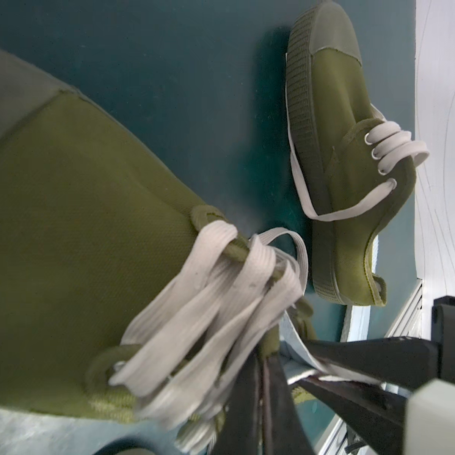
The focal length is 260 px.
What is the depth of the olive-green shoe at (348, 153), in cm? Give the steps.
True size ≈ 10.1 cm
Edge pixels: (290, 158), (426, 147)
Apparent size = √((426 − 290)² + (158 − 147)²) = 136 px
Depth = focal length × true size ÷ apparent size = 260 × 10.1 ÷ 136 = 19.3 cm
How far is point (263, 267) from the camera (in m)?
0.09
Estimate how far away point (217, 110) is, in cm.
17.1
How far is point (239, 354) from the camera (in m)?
0.08
